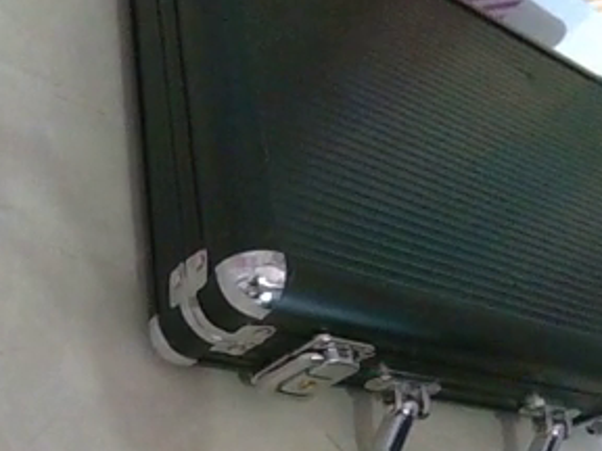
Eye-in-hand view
How much farther into the scene does the surface at (391,157) lie than the surface at (44,339)? I need it in inches. Leave out the unit.

2.4

How much farther into the scene does the surface at (320,449) lie than the surface at (314,245)? I need it in inches. Leave out the unit.

1.9

Camera distance of the surface at (201,42)? I need it in inches. Leave out the unit.

11.7

Camera-to-surface at (247,176) range? I need it in inches. Leave out the unit.

10.4

Work out how far the surface at (44,339) is from the surface at (391,157). I need it in inches. Leave out the unit.

5.7

What's the range from the camera to the surface at (199,255)? I need it in inches. Leave out the unit.

10.3

